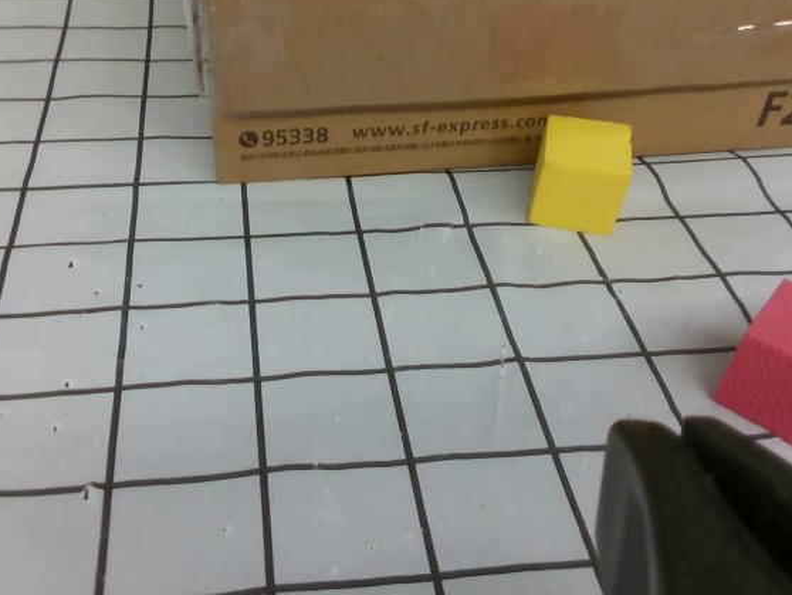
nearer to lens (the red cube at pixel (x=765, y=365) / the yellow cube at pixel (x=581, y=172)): red cube
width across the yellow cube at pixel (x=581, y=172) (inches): 1.5
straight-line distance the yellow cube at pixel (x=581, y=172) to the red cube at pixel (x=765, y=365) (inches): 4.3
